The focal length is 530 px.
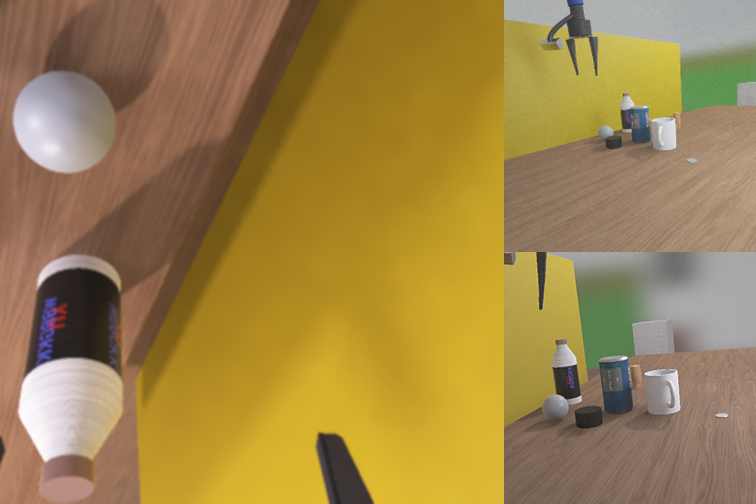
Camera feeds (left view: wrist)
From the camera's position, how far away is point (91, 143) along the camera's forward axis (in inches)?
11.11

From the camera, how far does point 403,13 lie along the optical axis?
0.694 m

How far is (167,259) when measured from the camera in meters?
0.416

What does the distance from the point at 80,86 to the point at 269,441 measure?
2.060 ft

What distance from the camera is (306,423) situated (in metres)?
0.702

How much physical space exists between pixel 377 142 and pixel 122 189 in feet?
1.378

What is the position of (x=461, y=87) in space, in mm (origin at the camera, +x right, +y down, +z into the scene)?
(220, -174, 575)

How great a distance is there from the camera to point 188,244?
3.979 ft

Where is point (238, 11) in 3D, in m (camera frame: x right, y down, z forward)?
(-0.008, -0.139, 0.306)

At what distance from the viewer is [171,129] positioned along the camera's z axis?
1.129 ft

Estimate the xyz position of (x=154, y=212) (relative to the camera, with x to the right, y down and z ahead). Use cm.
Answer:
(-7.2, -2.9, 38.4)

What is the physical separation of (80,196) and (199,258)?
85.3 cm

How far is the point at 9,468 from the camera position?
563mm

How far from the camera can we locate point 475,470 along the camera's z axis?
46.6 cm

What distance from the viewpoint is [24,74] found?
0.301 m
